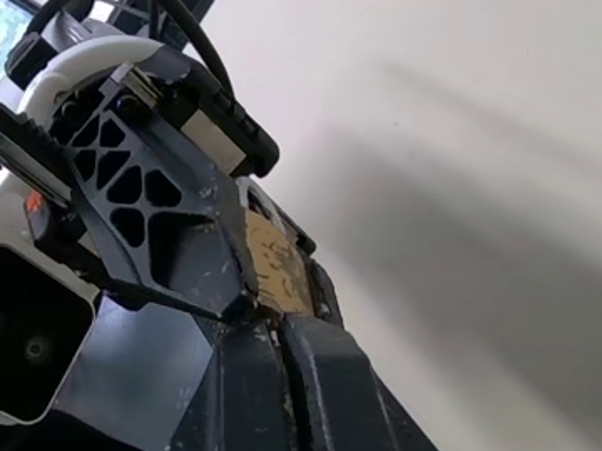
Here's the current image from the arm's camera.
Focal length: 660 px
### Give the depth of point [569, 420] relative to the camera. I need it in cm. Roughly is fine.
About 18 cm.

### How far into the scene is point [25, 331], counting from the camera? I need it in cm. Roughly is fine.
16 cm, roughly.

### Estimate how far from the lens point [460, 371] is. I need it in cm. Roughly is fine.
It's 21 cm away.

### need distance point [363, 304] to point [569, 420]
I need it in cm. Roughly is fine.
I'd say 11 cm.

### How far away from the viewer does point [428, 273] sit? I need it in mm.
Around 248 mm.

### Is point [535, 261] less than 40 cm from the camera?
yes

